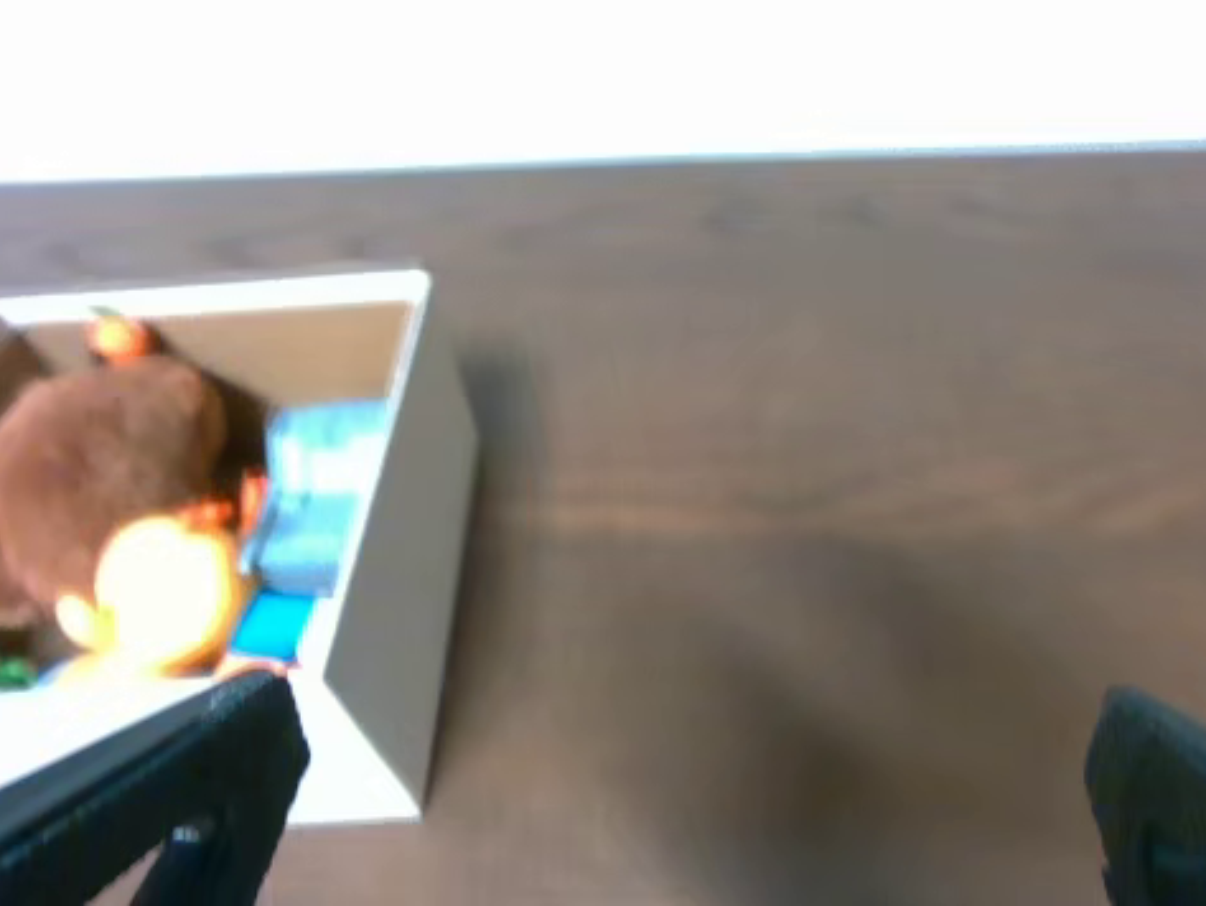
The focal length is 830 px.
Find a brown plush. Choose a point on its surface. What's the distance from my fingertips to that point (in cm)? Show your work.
Where the fingertips would meet: at (680, 747), depth ≈ 9.5 cm
Brown plush: at (97, 451), depth ≈ 29.8 cm
Forward = object depth - fingertip depth = 29.8 - 9.5 = 20.3 cm
Right of the fingertips ≈ -21.2 cm
Down from the fingertips ≈ -3.2 cm
Straight-line distance = √(forward² + right² + down²) = √(20.3² + (-21.2)² + (-3.2)²) = 29.5 cm
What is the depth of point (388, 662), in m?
0.267
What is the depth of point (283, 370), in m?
0.372
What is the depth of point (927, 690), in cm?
31.6
